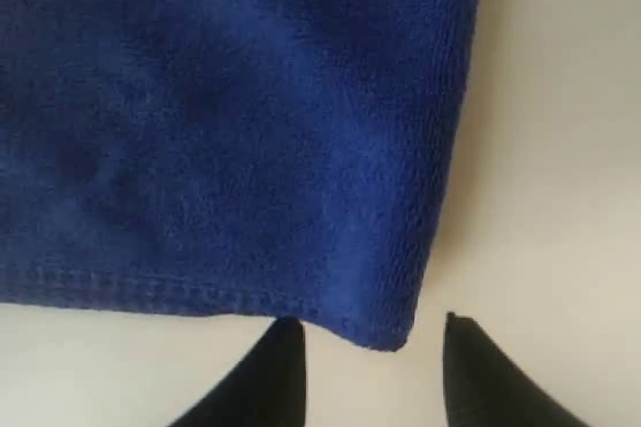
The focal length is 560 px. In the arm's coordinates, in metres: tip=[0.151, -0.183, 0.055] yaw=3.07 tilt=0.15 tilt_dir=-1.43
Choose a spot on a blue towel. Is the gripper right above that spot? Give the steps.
Blue towel: at (228, 126)
Going straight down, the gripper lands at: (375, 306)
Offset right in the picture ≈ -0.037 m
Offset up in the picture ≈ 0.045 m
Picture right, in the arm's axes = (cos(yaw), sin(yaw)) = (cos(3.07), sin(3.07)) = (-0.997, 0.072)
Picture up, in the arm's axes = (-sin(yaw), cos(yaw)) = (-0.072, -0.997)
Move = offset right × picture right + offset up × picture up = -0.037 × (-0.997, 0.072) + 0.045 × (-0.072, -0.997) = (0.034, -0.048) m
Target = tip + move = (0.151, -0.183) + (0.034, -0.048) = (0.185, -0.231) m
Length of the move = √(0.034² + (-0.048)²) = 0.059 m
Lined up (within 0.02 m)? 0.059 ≥ 0.02, so no
